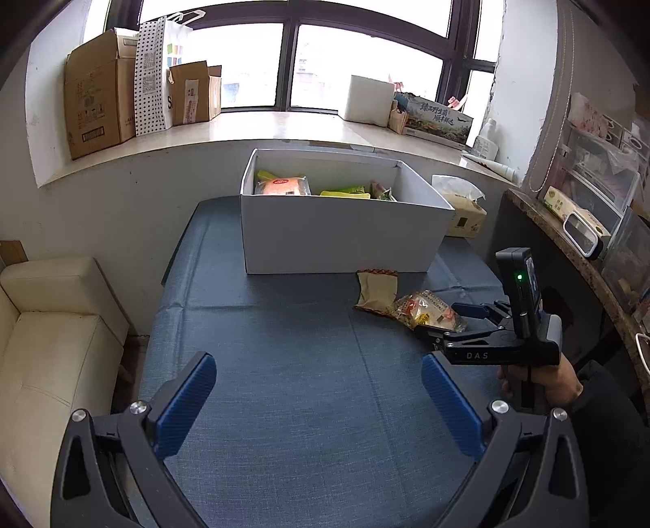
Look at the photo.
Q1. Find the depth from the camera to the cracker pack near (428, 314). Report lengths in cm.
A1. 29.1 cm

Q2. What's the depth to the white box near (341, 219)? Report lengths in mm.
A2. 294 mm

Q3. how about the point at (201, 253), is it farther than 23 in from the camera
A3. nope

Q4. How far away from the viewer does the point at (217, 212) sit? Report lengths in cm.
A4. 44.8 cm

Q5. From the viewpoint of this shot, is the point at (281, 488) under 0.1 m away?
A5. nope

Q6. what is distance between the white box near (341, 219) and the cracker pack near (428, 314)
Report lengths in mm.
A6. 160 mm

